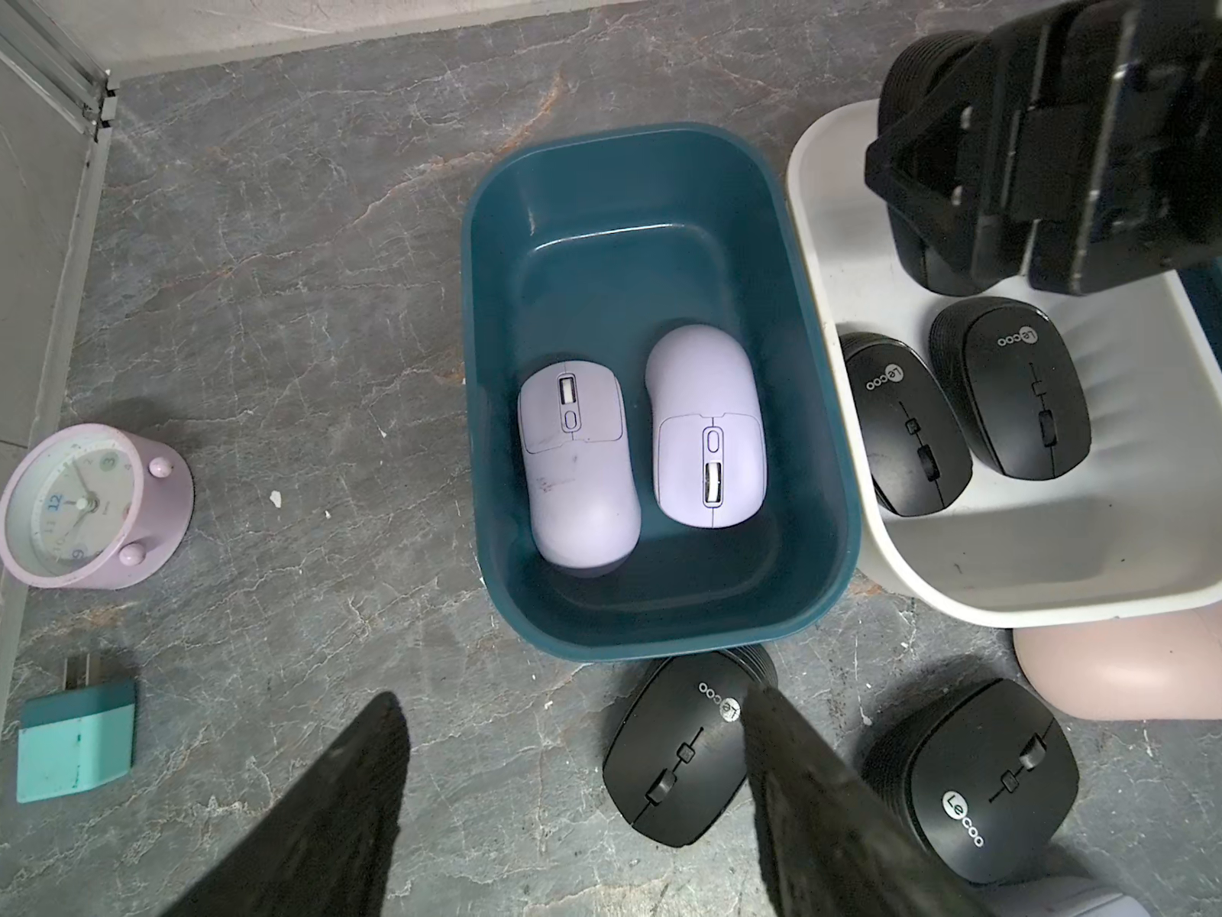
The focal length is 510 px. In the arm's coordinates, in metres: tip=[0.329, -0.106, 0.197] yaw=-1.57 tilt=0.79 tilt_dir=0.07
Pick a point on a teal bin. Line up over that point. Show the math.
Teal bin: pixel (630, 234)
Where the gripper would land: (600, 660)
Offset right in the picture ≈ 0.023 m
Offset up in the picture ≈ 0.236 m
Picture right, in the arm's axes = (cos(yaw), sin(yaw)) = (cos(-1.57), sin(-1.57)) = (0.001, -1.000)
Picture up, in the arm's axes = (-sin(yaw), cos(yaw)) = (1.000, 0.001)
Move = offset right × picture right + offset up × picture up = 0.023 × (0.001, -1.000) + 0.236 × (1.000, 0.001) = (0.236, -0.023) m
Goal = tip + move = (0.329, -0.106) + (0.236, -0.023) = (0.565, -0.129) m
Distance to move = √(0.236² + (-0.023)²) = 0.237 m
Lined up to begin with (within 0.02 m)? 0.237 ≥ 0.02, so no
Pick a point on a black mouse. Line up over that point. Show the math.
Black mouse: pixel (997, 348)
Where the gripper would land: (600, 660)
Offset right in the picture ≈ 0.208 m
Offset up in the picture ≈ 0.142 m
Picture right, in the arm's axes = (cos(yaw), sin(yaw)) = (cos(-1.57), sin(-1.57)) = (0.001, -1.000)
Picture up, in the arm's axes = (-sin(yaw), cos(yaw)) = (1.000, 0.001)
Move = offset right × picture right + offset up × picture up = 0.208 × (0.001, -1.000) + 0.142 × (1.000, 0.001) = (0.142, -0.208) m
Goal = tip + move = (0.329, -0.106) + (0.142, -0.208) = (0.471, -0.314) m
Distance to move = √(0.142² + (-0.208)²) = 0.252 m
Lined up to begin with (within 0.02 m)? 0.252 ≥ 0.02, so no
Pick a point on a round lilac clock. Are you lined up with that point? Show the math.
Round lilac clock: pixel (100, 491)
Where the gripper would land: (600, 660)
Offset right in the picture ≈ -0.281 m
Offset up in the picture ≈ 0.083 m
Picture right, in the arm's axes = (cos(yaw), sin(yaw)) = (cos(-1.57), sin(-1.57)) = (0.001, -1.000)
Picture up, in the arm's axes = (-sin(yaw), cos(yaw)) = (1.000, 0.001)
Move = offset right × picture right + offset up × picture up = -0.281 × (0.001, -1.000) + 0.083 × (1.000, 0.001) = (0.083, 0.281) m
Goal = tip + move = (0.329, -0.106) + (0.083, 0.281) = (0.412, 0.175) m
Distance to move = √(0.083² + 0.281²) = 0.293 m
Lined up (within 0.02 m)? 0.293 ≥ 0.02, so no
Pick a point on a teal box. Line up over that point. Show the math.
Teal box: pixel (75, 740)
Where the gripper would land: (600, 660)
Offset right in the picture ≈ -0.260 m
Offset up in the picture ≈ -0.034 m
Picture right, in the arm's axes = (cos(yaw), sin(yaw)) = (cos(-1.57), sin(-1.57)) = (0.001, -1.000)
Picture up, in the arm's axes = (-sin(yaw), cos(yaw)) = (1.000, 0.001)
Move = offset right × picture right + offset up × picture up = -0.260 × (0.001, -1.000) + (-0.034) × (1.000, 0.001) = (-0.034, 0.260) m
Goal = tip + move = (0.329, -0.106) + (-0.034, 0.260) = (0.295, 0.154) m
Distance to move = √((-0.034)² + 0.260²) = 0.262 m
Lined up to begin with (within 0.02 m)? 0.262 ≥ 0.02, so no
